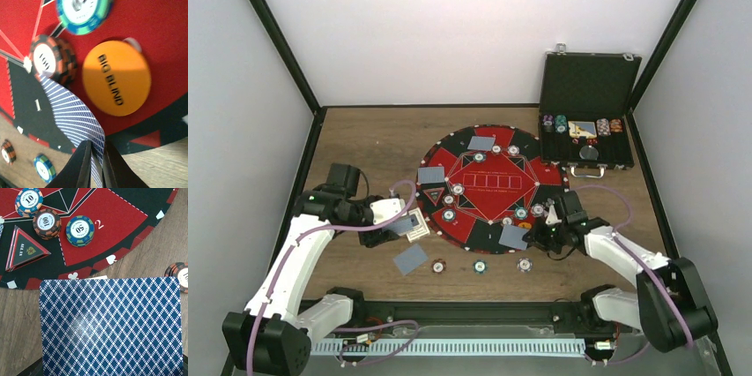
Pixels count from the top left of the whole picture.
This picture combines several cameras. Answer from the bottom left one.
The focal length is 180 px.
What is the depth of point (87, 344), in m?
0.08
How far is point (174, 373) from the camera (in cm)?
7.7
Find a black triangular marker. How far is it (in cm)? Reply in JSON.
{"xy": [25, 250], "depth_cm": 26.3}
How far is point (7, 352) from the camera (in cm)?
25.7
